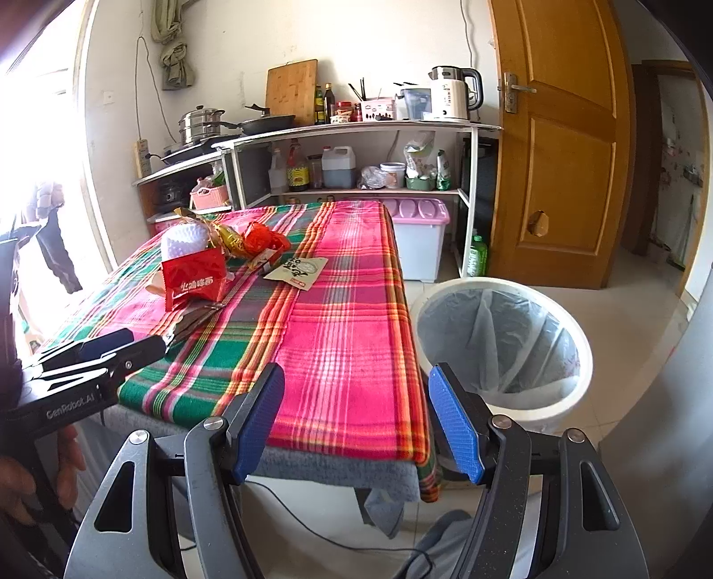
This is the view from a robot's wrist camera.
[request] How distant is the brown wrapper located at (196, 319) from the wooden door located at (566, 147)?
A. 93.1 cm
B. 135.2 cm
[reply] B
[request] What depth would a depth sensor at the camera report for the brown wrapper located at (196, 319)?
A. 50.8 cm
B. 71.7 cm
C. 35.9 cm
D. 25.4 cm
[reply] D
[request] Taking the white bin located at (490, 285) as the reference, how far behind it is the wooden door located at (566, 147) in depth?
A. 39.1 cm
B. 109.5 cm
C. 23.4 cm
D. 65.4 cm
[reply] A
